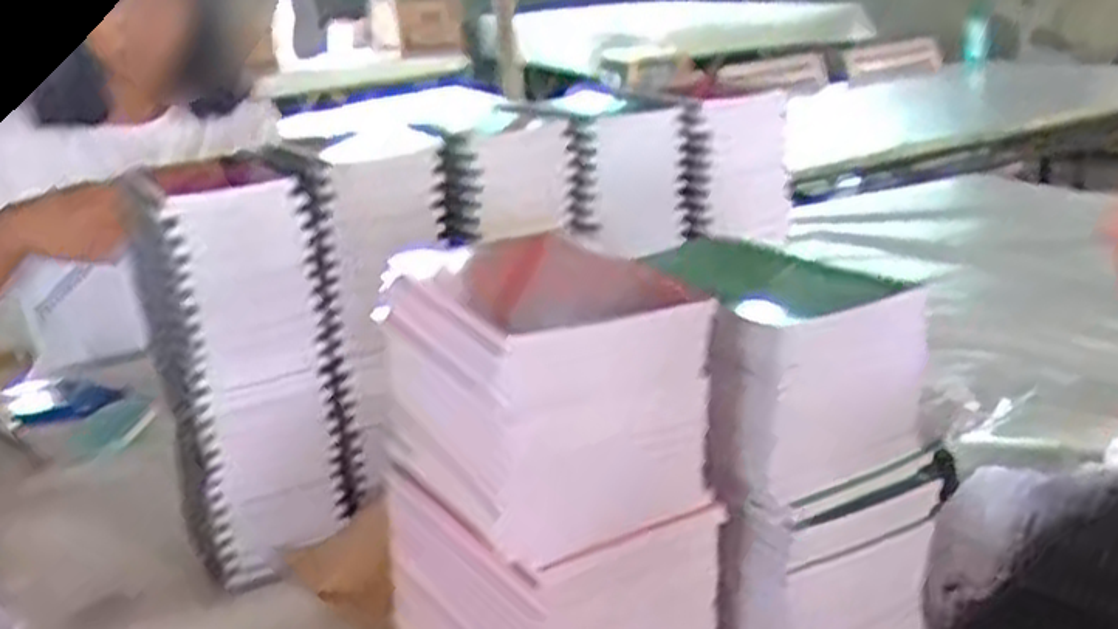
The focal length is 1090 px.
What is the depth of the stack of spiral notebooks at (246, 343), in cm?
75.3
